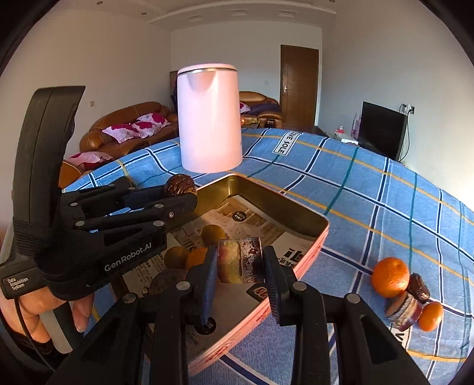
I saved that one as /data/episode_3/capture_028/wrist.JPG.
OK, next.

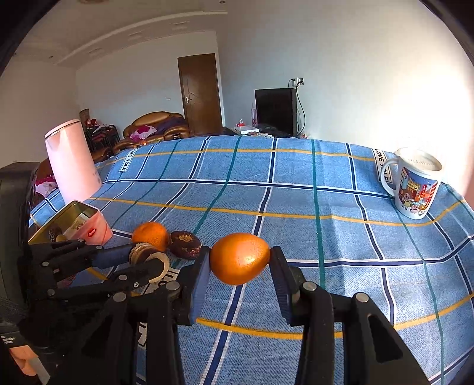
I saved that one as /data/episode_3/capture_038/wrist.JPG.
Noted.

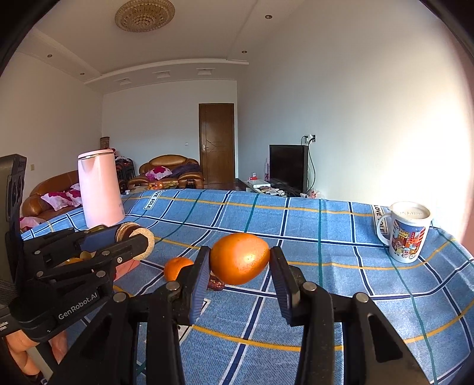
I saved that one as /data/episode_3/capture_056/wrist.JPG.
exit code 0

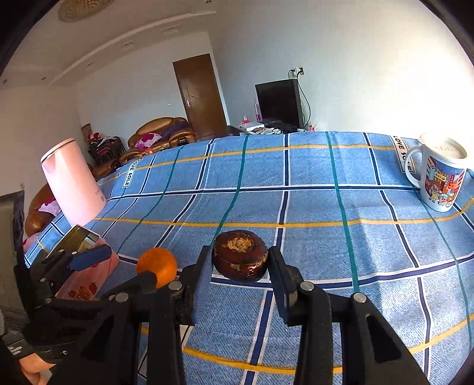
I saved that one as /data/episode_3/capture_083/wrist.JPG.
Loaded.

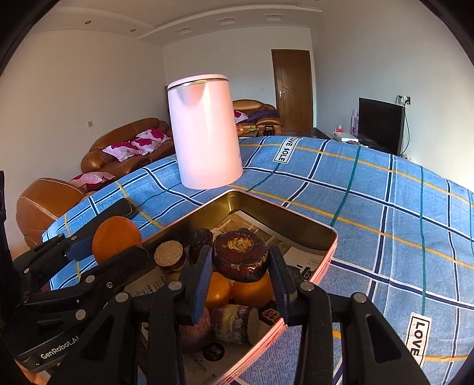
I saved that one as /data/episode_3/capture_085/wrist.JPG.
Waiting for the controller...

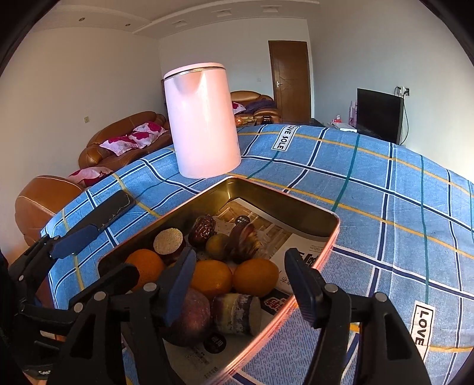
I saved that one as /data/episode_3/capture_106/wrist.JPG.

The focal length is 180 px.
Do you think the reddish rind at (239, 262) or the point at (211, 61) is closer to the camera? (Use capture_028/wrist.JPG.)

the reddish rind at (239, 262)

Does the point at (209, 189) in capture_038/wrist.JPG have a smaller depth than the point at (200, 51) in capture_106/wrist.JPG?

yep

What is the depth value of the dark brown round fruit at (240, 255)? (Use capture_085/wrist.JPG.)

10.7 cm

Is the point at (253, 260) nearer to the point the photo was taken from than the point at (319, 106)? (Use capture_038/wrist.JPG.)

yep

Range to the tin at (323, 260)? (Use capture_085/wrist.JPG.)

12.7 cm

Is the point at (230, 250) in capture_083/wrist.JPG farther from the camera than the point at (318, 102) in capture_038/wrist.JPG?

nope

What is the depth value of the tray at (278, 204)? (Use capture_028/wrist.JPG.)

21.5 cm

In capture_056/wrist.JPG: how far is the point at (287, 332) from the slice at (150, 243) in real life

16.8 cm

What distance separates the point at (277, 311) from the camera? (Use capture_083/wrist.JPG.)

12.9 cm

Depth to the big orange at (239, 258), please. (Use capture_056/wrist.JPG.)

10.1 cm

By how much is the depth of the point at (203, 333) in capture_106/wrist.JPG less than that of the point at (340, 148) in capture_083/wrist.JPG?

16.4 cm

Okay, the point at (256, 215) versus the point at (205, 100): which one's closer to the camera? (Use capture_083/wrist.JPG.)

the point at (256, 215)

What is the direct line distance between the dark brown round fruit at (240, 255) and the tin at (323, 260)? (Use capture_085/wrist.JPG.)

6.9 cm

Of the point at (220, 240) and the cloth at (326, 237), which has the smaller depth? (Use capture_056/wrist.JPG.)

the point at (220, 240)

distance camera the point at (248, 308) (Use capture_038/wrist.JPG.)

14.0 cm

